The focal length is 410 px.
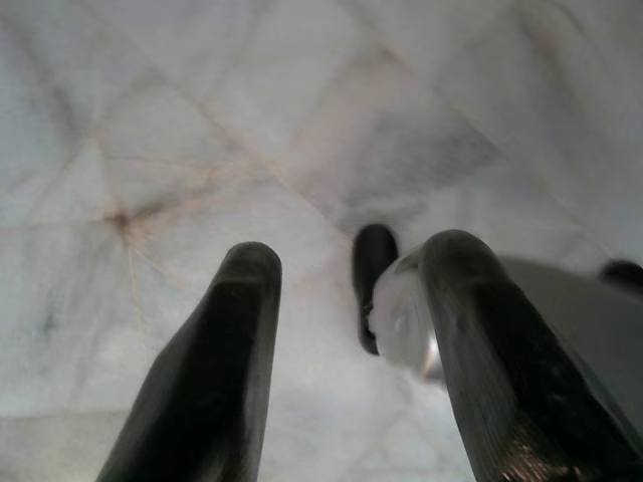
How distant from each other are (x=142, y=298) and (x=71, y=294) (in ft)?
0.406

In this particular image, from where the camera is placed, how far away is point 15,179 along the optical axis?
26.20 inches

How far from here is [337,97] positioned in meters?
0.613

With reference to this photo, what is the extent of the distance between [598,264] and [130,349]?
0.746 metres

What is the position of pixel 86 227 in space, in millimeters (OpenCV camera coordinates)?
(-390, -22, 661)

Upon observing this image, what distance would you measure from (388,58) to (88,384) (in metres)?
0.715

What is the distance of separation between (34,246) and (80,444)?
1.138 feet

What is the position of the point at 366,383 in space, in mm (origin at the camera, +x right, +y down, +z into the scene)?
(64, 224, 640)

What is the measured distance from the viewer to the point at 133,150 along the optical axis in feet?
2.114

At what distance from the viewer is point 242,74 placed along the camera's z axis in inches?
24.49

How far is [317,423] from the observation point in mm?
653

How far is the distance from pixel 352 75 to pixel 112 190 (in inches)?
16.55

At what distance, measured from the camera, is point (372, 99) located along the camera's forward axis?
1.998 feet

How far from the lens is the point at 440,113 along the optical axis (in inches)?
23.73

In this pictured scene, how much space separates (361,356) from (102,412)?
17.65 inches

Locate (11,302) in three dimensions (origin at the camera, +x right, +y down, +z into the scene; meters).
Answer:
(-0.532, 0.105, 0.684)

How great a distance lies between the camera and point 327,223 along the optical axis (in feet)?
2.062

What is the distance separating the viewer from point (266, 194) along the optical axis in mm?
633
